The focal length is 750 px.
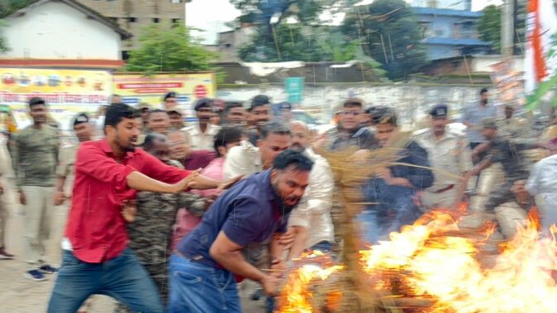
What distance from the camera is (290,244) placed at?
14.0 ft

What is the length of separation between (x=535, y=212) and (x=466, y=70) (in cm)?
932

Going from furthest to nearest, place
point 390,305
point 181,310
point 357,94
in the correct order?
point 357,94
point 181,310
point 390,305

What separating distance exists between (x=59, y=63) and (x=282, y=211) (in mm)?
27088

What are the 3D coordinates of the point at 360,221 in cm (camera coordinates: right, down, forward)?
(40, 32, 373)

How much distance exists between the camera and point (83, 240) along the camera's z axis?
4.30m

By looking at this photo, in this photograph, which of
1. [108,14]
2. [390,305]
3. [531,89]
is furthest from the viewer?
[108,14]

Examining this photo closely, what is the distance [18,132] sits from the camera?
7605 mm

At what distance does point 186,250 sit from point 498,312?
65.2 inches

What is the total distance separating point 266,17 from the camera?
57.6ft

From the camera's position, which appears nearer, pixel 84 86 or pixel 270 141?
pixel 270 141

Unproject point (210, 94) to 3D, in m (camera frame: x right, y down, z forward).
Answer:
(-1.71, -1.56, 18.84)

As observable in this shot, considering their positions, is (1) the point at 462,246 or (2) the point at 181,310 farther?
(2) the point at 181,310

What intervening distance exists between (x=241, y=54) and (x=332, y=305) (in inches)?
907

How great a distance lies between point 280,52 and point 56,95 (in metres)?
7.26

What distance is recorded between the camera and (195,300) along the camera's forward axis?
12.9 ft

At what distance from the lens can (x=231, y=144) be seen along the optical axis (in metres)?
5.58

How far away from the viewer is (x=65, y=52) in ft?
101

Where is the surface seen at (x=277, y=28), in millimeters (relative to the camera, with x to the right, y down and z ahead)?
(-26, -3120, 18435)

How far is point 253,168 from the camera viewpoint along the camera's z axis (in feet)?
17.6

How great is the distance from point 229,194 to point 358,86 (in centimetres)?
973

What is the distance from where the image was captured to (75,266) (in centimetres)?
430

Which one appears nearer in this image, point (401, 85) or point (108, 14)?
point (401, 85)
